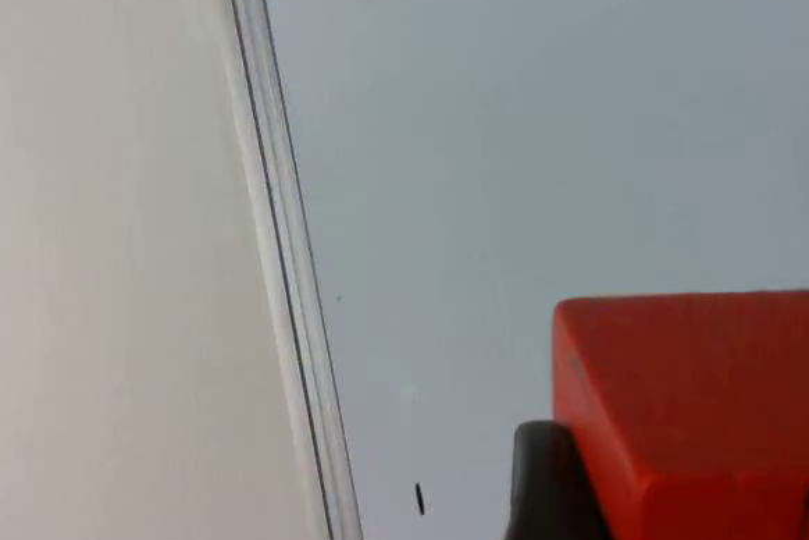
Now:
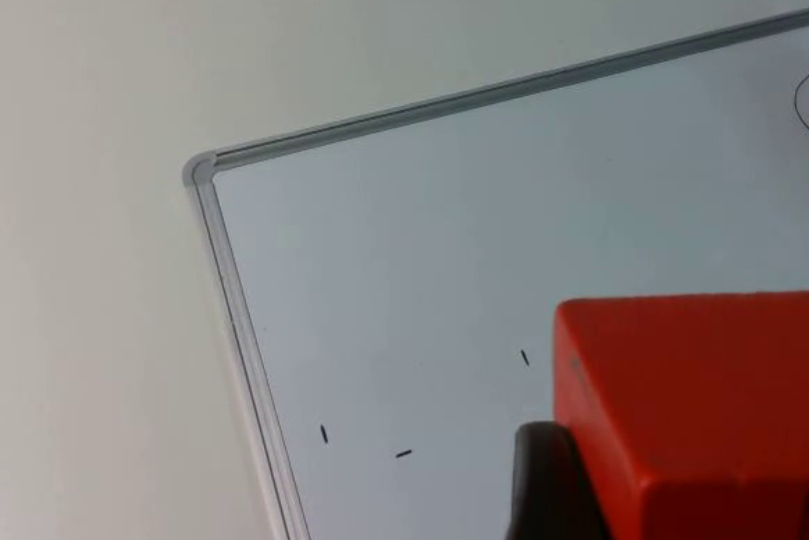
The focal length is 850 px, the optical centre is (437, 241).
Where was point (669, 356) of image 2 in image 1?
on the gripper
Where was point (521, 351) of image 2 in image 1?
hidden
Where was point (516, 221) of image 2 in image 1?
[748, 144]
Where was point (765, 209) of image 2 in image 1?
out of view
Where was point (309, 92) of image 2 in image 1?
out of view
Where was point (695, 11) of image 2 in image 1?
out of view
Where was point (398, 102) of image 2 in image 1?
out of view
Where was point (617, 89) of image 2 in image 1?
out of view
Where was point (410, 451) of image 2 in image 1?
hidden
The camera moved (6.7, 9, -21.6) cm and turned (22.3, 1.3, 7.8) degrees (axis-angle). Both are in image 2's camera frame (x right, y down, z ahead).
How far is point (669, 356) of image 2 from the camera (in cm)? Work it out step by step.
Match in image 1: it moves with the camera, so can't triangulate
Estimated depth ~ 10.6 cm
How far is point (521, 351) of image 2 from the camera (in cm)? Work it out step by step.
Match in image 1: hidden, so can't triangulate
Estimated depth ~ 50.1 cm
